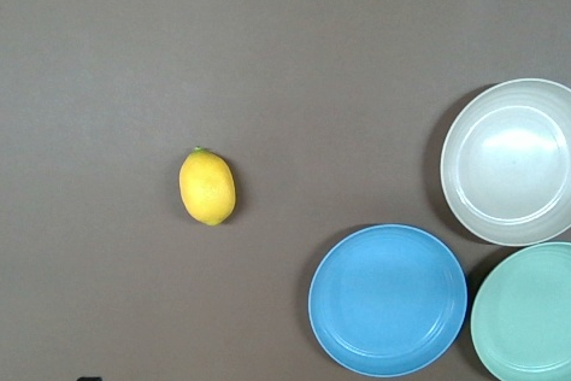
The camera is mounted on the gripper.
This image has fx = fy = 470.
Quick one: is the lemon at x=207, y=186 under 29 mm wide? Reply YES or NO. NO
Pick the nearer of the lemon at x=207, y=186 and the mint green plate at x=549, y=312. Of the lemon at x=207, y=186 and the mint green plate at x=549, y=312, the shallower in depth is the lemon.
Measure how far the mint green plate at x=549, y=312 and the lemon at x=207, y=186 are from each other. Taking depth into account, the mint green plate at x=549, y=312 and the lemon at x=207, y=186 are 0.464 m apart.
